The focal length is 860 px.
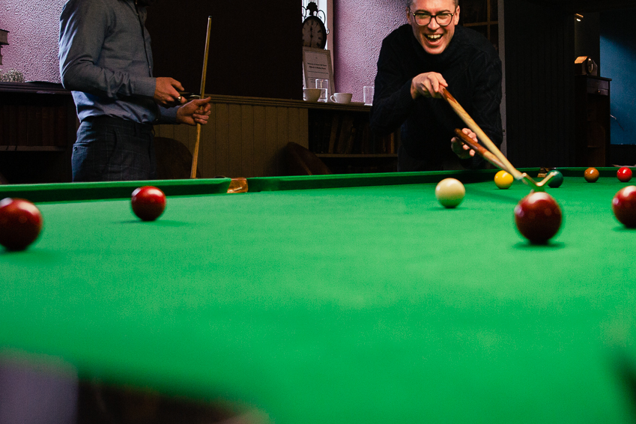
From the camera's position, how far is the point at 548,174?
2851mm

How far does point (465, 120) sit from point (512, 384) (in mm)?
2770

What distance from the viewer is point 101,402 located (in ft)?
1.33

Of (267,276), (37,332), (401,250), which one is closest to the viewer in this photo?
(37,332)

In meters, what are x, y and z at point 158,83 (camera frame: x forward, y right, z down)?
(3.70, -0.65, -0.54)

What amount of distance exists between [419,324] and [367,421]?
0.83 feet

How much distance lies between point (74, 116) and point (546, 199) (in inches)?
172

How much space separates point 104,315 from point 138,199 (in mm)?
1023

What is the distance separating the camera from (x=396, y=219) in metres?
1.60

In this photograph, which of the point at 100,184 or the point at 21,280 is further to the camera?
the point at 100,184

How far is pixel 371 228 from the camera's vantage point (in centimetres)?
143

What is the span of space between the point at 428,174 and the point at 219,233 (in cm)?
185

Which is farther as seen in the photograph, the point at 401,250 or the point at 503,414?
the point at 401,250

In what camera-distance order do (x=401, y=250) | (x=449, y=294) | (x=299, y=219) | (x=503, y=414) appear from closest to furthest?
(x=503, y=414), (x=449, y=294), (x=401, y=250), (x=299, y=219)

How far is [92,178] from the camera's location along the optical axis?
3.74 meters

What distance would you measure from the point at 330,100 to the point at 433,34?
3.33 metres

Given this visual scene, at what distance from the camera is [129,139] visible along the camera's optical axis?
12.5 ft

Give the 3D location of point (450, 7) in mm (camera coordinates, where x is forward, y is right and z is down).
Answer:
(3738, 587, -908)

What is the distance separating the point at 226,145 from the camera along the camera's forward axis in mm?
5833

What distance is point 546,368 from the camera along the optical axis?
18.2 inches

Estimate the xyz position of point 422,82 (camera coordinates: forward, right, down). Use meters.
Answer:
(3.36, 0.41, -0.51)

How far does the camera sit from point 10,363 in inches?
19.9

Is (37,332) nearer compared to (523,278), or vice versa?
(37,332)
